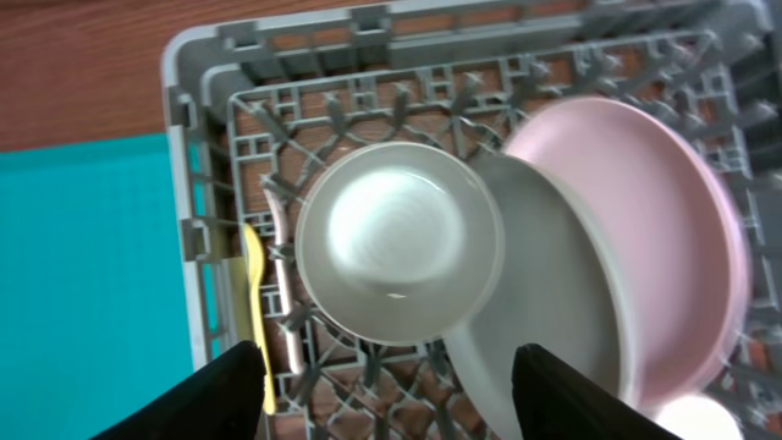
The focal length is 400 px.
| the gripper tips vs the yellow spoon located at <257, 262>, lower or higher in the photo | lower |
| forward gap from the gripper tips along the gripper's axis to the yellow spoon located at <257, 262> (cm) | 21.2 |
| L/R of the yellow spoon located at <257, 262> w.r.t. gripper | left |
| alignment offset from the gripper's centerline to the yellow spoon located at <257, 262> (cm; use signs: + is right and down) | -11.0, 9.9 |
